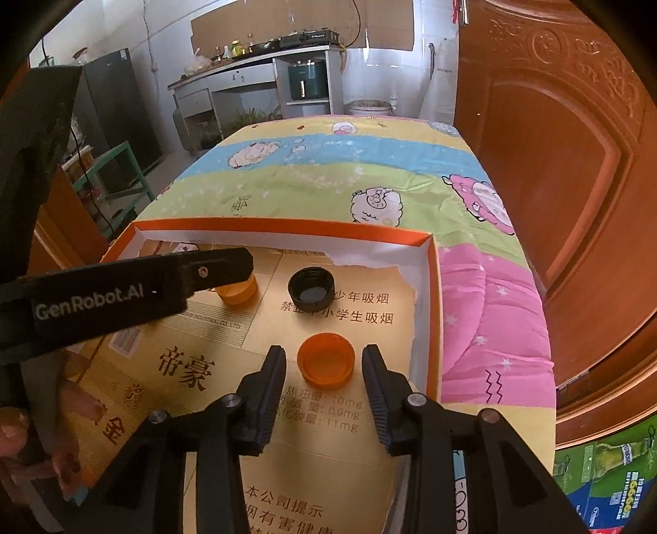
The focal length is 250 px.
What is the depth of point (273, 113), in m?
1.428
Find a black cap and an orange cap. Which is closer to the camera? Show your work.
Black cap: at (311, 286), depth ≈ 17.1 cm
Orange cap: at (325, 358), depth ≈ 13.6 cm
Comparison: 13.6 < 17.1
Closer to the camera: orange cap
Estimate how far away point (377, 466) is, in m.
0.101
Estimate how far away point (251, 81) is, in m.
1.151
